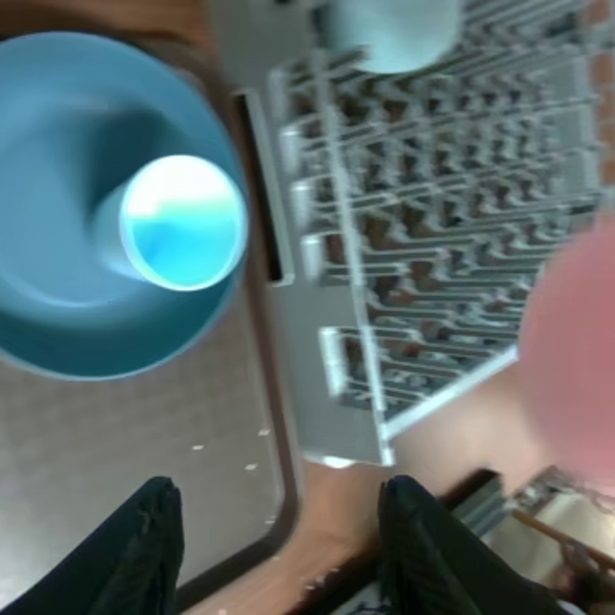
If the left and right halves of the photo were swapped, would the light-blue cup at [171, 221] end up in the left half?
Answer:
no
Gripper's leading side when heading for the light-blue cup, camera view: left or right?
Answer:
left
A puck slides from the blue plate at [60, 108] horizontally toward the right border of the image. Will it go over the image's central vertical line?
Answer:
yes
